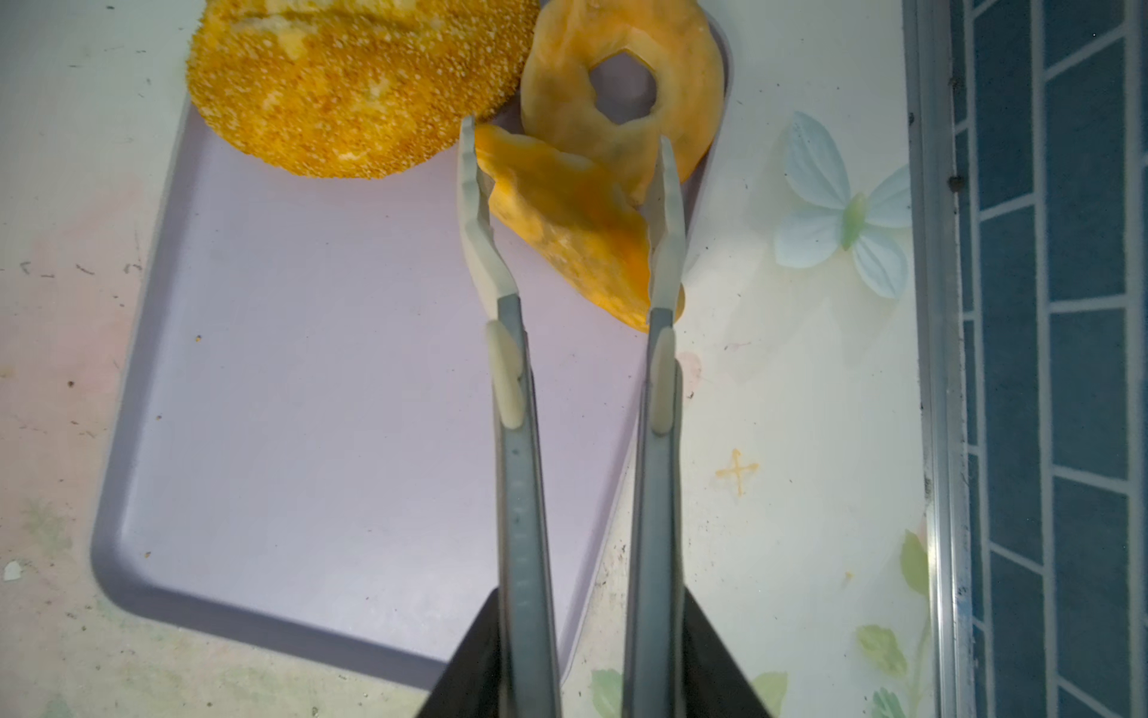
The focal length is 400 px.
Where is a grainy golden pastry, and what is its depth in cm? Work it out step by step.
Position in the image: (341, 88)
Edges: (189, 88), (515, 88)
Size in pixels = 515 - 189 = 326 px
Actual size ≈ 15.1 cm
Distance = focal length × actual size / size in pixels = 400 × 15.1 / 326 = 18.5 cm
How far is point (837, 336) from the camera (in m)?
0.24
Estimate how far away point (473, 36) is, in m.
0.18
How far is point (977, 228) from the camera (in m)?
0.28
